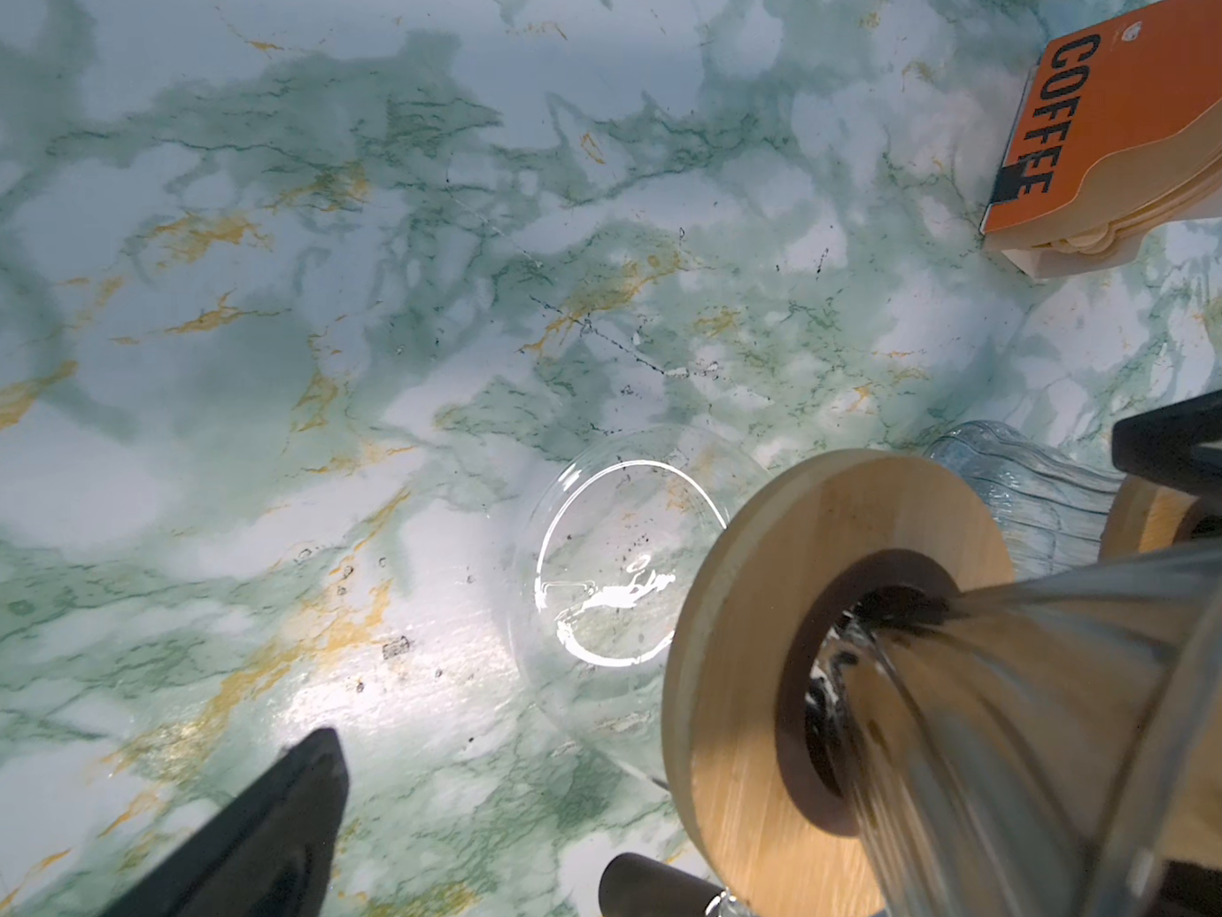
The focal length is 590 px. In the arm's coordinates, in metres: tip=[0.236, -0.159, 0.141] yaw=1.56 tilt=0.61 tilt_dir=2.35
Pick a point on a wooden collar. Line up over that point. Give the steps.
Wooden collar: at (738, 661)
Going straight down, the gripper lands at: (459, 552)
Gap right in the image ≈ 0.030 m
Gap up in the image ≈ 0.005 m (as if seen from straight overhead; perspective puts the point's pixel below the landing spot)
Image right, in the arm's axes = (cos(yaw), sin(yaw)) = (cos(1.56), sin(1.56)) = (0.011, 1.000)
Image up, in the arm's axes = (-sin(yaw), cos(yaw)) = (-1.000, 0.011)
Move = gap right × image right + gap up × image up = 0.030 × (0.011, 1.000) + 0.005 × (-1.000, 0.011) = (-0.005, 0.030) m
New position = tip + move = (0.236, -0.159) + (-0.005, 0.030) = (0.231, -0.129) m
Distance to move = √((-0.005)² + 0.030²) = 0.030 m
Lined up before moving (within 0.02 m)? 0.030 ≥ 0.02, so no
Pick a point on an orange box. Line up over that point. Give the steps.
Orange box: at (1163, 107)
Going straight down, the gripper lands at: (459, 552)
Gap right in the image ≈ 0.290 m
Gap up in the image ≈ 0.170 m
Image right, in the arm's axes = (cos(yaw), sin(yaw)) = (cos(1.56), sin(1.56)) = (0.011, 1.000)
Image up, in the arm's axes = (-sin(yaw), cos(yaw)) = (-1.000, 0.011)
Move = gap right × image right + gap up × image up = 0.290 × (0.011, 1.000) + 0.170 × (-1.000, 0.011) = (-0.167, 0.292) m
New position = tip + move = (0.236, -0.159) + (-0.167, 0.292) = (0.069, 0.133) m
Distance to move = √((-0.167)² + 0.292²) = 0.336 m
Lined up before moving (within 0.02 m)? 0.336 ≥ 0.02, so no
